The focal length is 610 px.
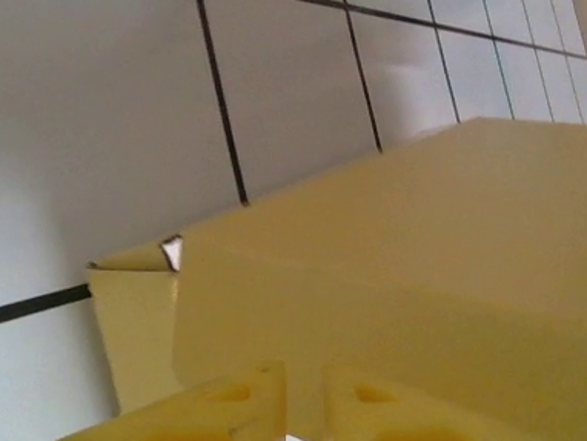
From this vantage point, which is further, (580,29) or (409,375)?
(580,29)

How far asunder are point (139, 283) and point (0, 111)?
2.35 inches

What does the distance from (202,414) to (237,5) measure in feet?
0.619

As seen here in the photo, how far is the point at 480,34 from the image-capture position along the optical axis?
42.5cm

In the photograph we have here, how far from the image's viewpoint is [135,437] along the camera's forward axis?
0.231 feet

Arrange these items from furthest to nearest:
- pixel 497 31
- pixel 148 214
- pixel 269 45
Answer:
pixel 497 31, pixel 269 45, pixel 148 214

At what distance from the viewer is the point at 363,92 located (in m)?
0.290

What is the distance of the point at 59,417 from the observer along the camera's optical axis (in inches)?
6.12

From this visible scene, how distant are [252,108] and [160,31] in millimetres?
46

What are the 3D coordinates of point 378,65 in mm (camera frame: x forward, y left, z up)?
(307, -44, 80)

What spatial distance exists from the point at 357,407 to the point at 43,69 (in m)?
0.134

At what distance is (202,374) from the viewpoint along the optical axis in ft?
0.431

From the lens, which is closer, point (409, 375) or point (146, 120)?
point (409, 375)

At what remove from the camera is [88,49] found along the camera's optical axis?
17.7 centimetres

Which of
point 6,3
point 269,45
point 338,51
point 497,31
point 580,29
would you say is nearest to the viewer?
point 6,3

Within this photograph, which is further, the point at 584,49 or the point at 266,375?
the point at 584,49

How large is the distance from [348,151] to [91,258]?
138 millimetres

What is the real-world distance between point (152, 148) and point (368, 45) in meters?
0.153

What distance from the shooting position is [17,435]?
5.80 inches

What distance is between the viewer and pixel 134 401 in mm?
161

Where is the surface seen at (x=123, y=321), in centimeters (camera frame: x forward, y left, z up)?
(15.1, 4.2, -2.5)

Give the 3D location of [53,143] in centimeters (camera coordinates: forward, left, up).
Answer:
(16.4, 6.6, 2.1)

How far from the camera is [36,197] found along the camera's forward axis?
15.8cm
